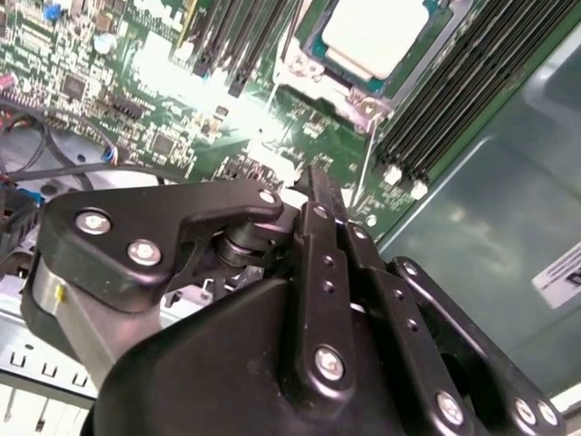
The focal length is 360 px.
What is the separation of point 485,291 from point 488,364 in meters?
0.09

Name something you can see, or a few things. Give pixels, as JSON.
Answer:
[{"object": "thin wire lever", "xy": [368, 156]}]

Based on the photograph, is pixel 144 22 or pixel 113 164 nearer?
pixel 144 22

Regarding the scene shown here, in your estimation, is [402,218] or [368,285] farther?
[402,218]

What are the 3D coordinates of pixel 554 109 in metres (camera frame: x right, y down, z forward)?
(0.132, -0.053, 0.177)

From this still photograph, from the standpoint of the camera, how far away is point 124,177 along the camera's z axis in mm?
256

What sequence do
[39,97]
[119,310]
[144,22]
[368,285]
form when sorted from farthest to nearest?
[39,97] > [144,22] > [368,285] > [119,310]

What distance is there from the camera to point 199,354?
60mm

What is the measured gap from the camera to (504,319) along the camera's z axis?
149 mm

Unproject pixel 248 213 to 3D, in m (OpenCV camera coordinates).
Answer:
(-0.012, -0.001, 0.103)

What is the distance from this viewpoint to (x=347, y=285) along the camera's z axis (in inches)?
3.44

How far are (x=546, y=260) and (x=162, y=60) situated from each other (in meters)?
0.21

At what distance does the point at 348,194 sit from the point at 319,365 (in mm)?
191

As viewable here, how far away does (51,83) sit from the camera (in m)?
0.21

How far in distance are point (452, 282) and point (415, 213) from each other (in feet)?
0.22

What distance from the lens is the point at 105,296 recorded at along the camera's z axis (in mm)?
66

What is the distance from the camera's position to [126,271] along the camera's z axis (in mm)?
65

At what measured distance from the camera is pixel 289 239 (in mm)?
113
